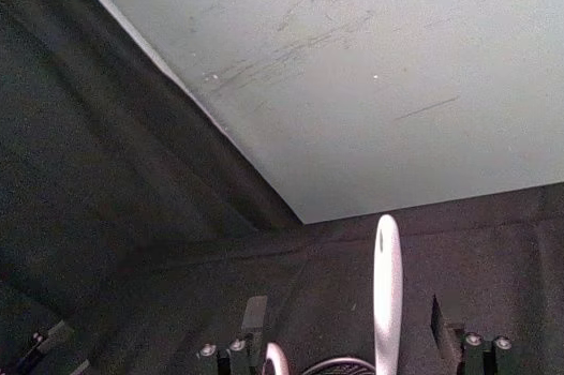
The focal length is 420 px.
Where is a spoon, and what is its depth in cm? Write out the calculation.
Location: (386, 297)
Edges: (373, 304), (402, 304)
Span in the image = 402 − 373 = 29 px
Actual span ≈ 1.2 cm
Depth = focal length × actual span ÷ span in the image = 420 × 1.2 ÷ 29 = 17.4 cm
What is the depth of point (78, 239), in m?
0.872
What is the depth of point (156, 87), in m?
0.904
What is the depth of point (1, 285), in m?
0.777
